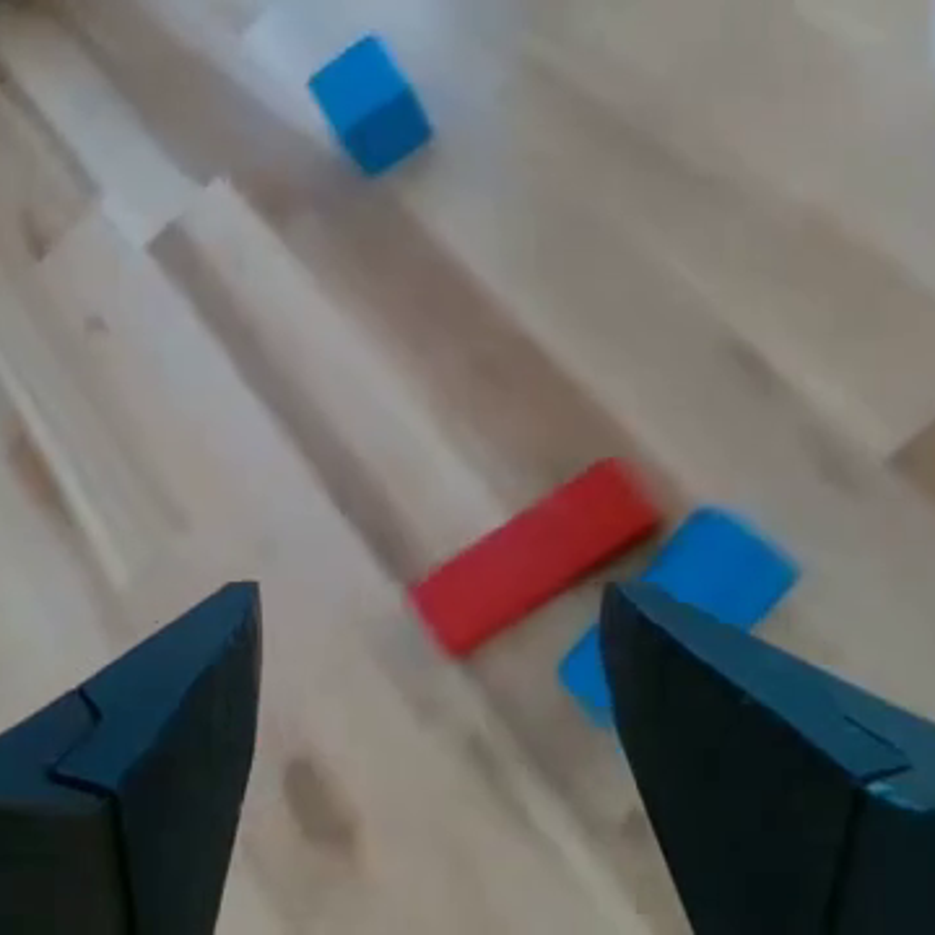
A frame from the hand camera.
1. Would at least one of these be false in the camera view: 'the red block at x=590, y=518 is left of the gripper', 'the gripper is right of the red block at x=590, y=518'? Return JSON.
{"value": "yes"}
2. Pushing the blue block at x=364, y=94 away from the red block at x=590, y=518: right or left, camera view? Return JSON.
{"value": "left"}
